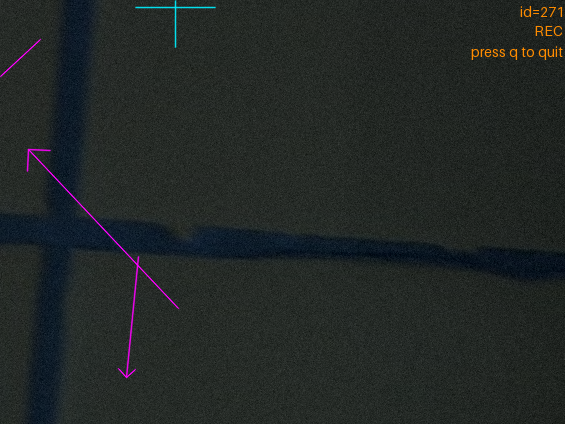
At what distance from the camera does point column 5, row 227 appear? Its depth is about 301 mm.
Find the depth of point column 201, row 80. Roughly 308 mm.
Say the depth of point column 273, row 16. It's 311 mm away.
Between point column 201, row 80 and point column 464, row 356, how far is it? Around 119 mm, point to point.
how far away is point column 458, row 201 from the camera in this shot I'd estimate 324 mm.
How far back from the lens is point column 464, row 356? The depth is 328 mm.
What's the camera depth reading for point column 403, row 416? 326 mm, roughly.
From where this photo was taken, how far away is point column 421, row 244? It's roughly 323 mm from the lens.
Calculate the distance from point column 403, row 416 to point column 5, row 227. roughly 137 mm
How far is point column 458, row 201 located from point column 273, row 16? 80 mm
